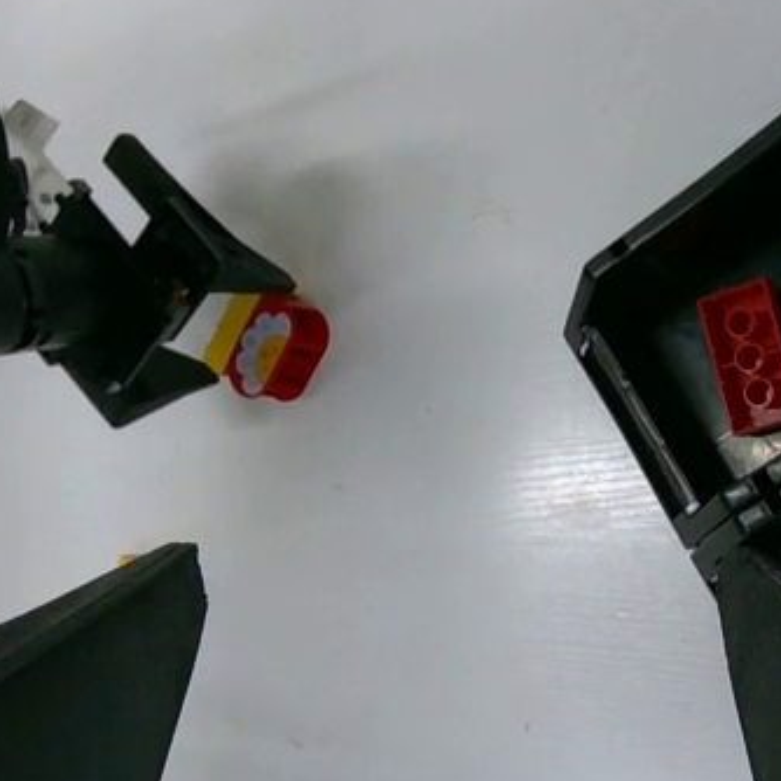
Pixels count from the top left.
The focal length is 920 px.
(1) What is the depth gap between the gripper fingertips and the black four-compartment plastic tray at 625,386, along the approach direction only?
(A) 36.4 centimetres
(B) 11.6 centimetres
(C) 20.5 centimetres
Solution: C
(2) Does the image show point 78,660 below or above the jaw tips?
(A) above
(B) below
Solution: B
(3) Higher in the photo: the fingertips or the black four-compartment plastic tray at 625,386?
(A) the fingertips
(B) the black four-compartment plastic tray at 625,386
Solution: B
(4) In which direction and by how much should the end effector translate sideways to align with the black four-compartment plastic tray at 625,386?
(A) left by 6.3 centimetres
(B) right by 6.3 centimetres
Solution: B
